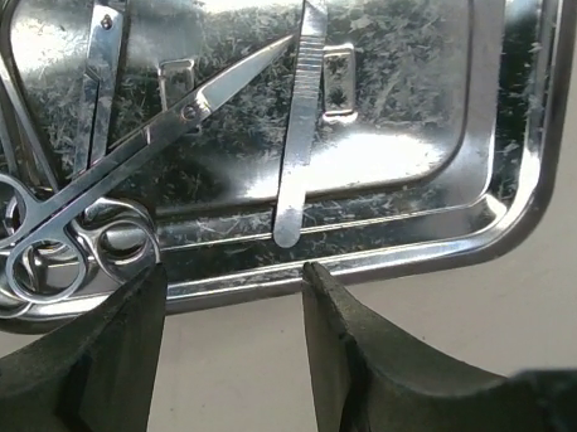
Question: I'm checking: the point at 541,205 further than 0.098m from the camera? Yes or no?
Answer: Yes.

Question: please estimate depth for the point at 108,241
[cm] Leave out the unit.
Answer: 18.5

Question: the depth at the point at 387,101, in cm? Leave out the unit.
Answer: 19.3

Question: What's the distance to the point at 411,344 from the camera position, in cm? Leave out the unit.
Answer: 8.9

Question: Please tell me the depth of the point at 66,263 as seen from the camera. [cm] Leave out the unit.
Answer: 18.4

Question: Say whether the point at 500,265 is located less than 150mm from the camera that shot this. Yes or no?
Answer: No.

